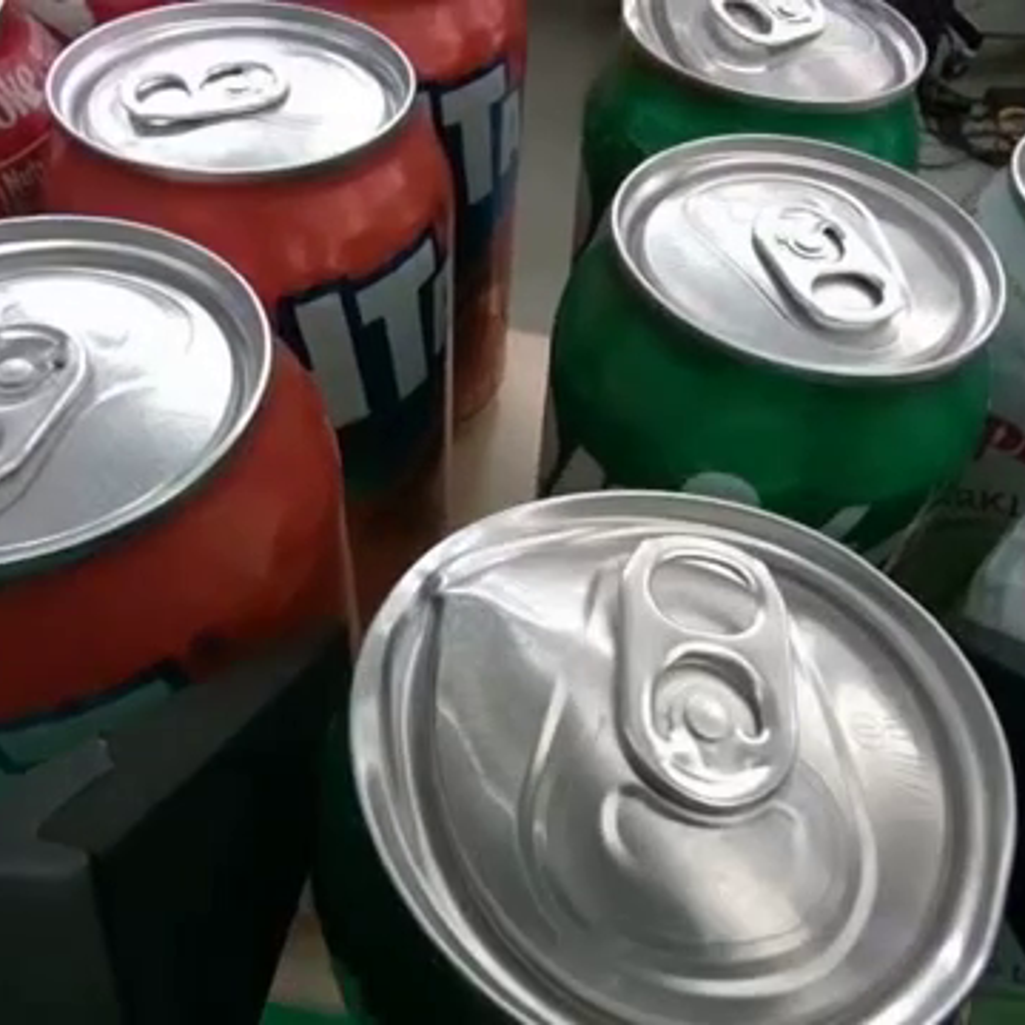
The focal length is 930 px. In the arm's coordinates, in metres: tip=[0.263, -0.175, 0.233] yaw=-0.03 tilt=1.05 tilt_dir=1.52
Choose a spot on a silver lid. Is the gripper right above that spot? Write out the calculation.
Silver lid: pixel (696, 827)
Spot straight below the gripper: (658, 663)
Offset right in the picture ≈ -0.002 m
Offset up in the picture ≈ -0.030 m
Picture right, in the arm's axes = (cos(yaw), sin(yaw)) = (cos(-0.03), sin(-0.03)) = (1.000, -0.030)
Picture up, in the arm's axes = (-sin(yaw), cos(yaw)) = (0.030, 1.000)
Move = offset right · picture right + offset up · picture up = -0.002 · (1.000, -0.030) + (-0.030) · (0.030, 1.000) = (-0.003, -0.030) m
Goal = tip + move = (0.263, -0.175) + (-0.003, -0.030) = (0.260, -0.205) m
Distance to move = √((-0.003)² + (-0.030)²) = 0.030 m
Lined up (within 0.02 m)? 0.030 ≥ 0.02, so no
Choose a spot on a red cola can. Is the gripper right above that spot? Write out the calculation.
Red cola can: pixel (246, 140)
Spot straight below the gripper: (658, 663)
Offset right in the picture ≈ -0.058 m
Offset up in the picture ≈ 0.066 m
Picture right, in the arm's axes = (cos(yaw), sin(yaw)) = (cos(-0.03), sin(-0.03)) = (1.000, -0.030)
Picture up, in the arm's axes = (-sin(yaw), cos(yaw)) = (0.030, 1.000)
Move = offset right · picture right + offset up · picture up = -0.058 · (1.000, -0.030) + 0.066 · (0.030, 1.000) = (-0.056, 0.068) m
Goal = tip + move = (0.263, -0.175) + (-0.056, 0.068) = (0.207, -0.107) m
Distance to move = √((-0.056)² + 0.068²) = 0.088 m
Lined up (within 0.02 m)? 0.088 ≥ 0.02, so no
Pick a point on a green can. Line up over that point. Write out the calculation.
Green can: pixel (784, 297)
Spot straight below the gripper: (658, 663)
Offset right in the picture ≈ 0.016 m
Offset up in the picture ≈ 0.040 m
Picture right, in the arm's axes = (cos(yaw), sin(yaw)) = (cos(-0.03), sin(-0.03)) = (1.000, -0.030)
Picture up, in the arm's axes = (-sin(yaw), cos(yaw)) = (0.030, 1.000)
Move = offset right · picture right + offset up · picture up = 0.016 · (1.000, -0.030) + 0.040 · (0.030, 1.000) = (0.017, 0.040) m
Goal = tip + move = (0.263, -0.175) + (0.017, 0.040) = (0.280, -0.135) m
Distance to move = √(0.017² + 0.040²) = 0.043 m
Lined up before moving (within 0.02 m)? 0.043 ≥ 0.02, so no
